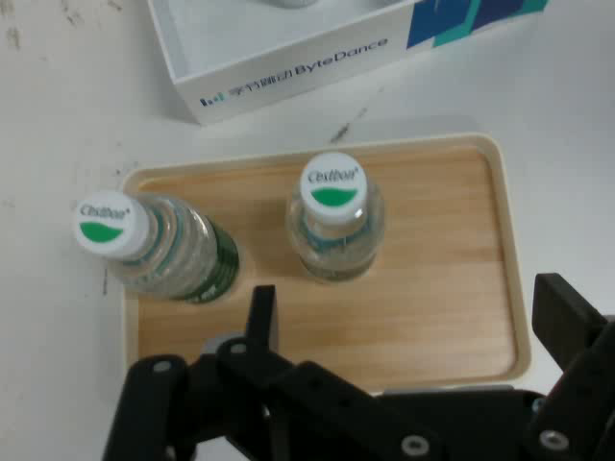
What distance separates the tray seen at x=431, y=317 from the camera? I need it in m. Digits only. 0.432
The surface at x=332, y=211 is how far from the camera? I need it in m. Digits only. 0.273
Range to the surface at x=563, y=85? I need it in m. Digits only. 0.469
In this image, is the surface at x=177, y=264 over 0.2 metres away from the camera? Yes.
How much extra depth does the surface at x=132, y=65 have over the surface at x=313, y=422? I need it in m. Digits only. 0.390
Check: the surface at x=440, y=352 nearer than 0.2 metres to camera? No.
